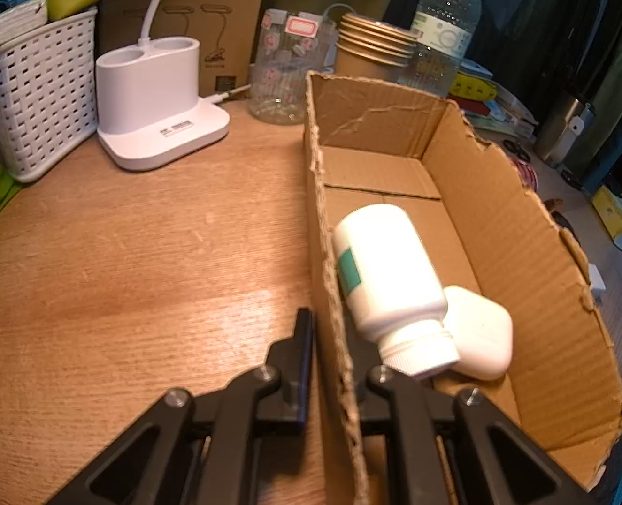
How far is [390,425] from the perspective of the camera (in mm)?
64

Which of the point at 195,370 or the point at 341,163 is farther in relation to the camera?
the point at 341,163

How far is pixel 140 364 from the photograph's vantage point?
0.103 meters

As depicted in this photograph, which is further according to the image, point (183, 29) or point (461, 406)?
point (183, 29)

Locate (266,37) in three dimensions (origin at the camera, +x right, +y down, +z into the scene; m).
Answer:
(-0.038, -0.176, 0.187)

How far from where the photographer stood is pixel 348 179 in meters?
0.204

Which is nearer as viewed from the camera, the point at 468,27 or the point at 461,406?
the point at 461,406

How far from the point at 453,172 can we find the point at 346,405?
0.195 meters

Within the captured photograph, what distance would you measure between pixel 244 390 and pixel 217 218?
11.3 cm

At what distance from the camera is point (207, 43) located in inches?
8.11

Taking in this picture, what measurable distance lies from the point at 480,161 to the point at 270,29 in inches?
7.59

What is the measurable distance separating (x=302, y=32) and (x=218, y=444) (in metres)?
0.245

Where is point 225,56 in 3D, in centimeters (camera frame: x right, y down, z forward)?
(-8.5, -19.0, 22.4)

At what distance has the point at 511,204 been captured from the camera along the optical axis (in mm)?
143

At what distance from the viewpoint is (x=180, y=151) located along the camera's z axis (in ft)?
0.604

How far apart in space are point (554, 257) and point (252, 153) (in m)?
0.211

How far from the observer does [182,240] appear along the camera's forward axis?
14.7 centimetres

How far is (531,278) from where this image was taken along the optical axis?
0.125m

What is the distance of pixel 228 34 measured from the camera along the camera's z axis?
0.206 metres

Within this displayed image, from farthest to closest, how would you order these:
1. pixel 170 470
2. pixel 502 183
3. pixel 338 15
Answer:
pixel 338 15 → pixel 502 183 → pixel 170 470

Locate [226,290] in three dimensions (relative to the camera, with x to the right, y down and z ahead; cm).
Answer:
(-4.1, 1.9, 13.5)

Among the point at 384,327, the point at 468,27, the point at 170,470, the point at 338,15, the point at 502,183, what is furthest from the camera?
the point at 338,15

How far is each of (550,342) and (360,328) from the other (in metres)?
0.105
